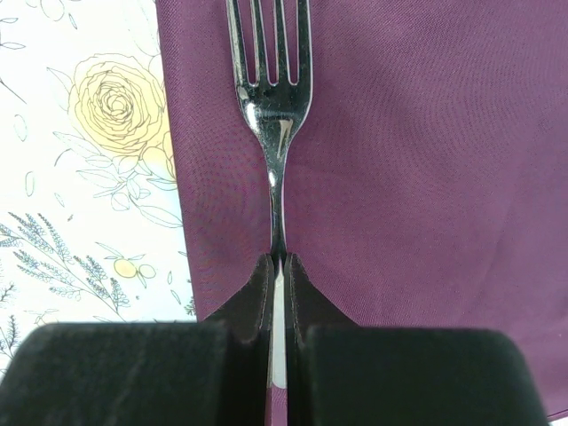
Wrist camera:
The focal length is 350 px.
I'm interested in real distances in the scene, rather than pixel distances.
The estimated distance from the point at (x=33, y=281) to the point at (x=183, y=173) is 10.5 cm.
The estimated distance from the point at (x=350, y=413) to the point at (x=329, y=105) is 11.8 cm.
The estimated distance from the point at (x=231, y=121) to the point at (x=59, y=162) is 7.8 cm.
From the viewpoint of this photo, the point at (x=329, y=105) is 13.0 cm away.
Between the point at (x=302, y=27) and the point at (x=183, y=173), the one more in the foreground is the point at (x=302, y=27).
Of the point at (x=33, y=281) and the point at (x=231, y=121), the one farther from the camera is the point at (x=33, y=281).
